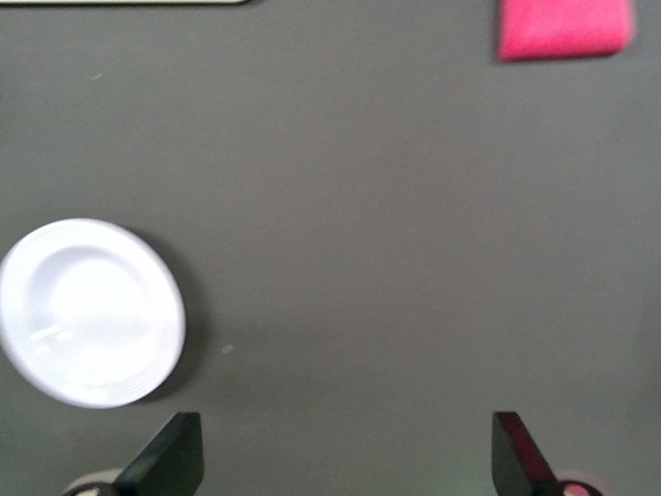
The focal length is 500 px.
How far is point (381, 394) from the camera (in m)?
0.585
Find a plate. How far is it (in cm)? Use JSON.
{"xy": [89, 309], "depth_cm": 58.6}
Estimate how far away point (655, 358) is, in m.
0.550
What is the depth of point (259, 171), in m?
0.545
